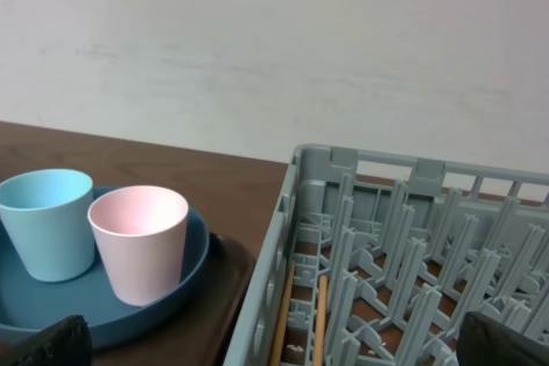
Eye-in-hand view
In the wrist camera image, what side-to-side and up-down translation aligns the tool tip with the brown tray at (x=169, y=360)? No need to be exact. Answer in a sentence.

Before approaching the brown tray, the arm must first move 0.07 m to the left and 0.15 m down.

Which direction and how far sideways to align the fingertips with the blue plate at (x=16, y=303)? No need to be exact. Answer in a sentence.

To be in line with the blue plate, the fingertips should slide 0.20 m to the left.

What's the camera depth reading for the brown tray? No need to be exact. Answer in a sentence.

The distance between the camera and the brown tray comes out to 0.28 m.

How far is it, along the gripper's heading, from the fingertips to the blue plate? No need to be exact. Answer in a sentence.

The along-axis distance from the fingertips to the blue plate works out to 0.17 m.

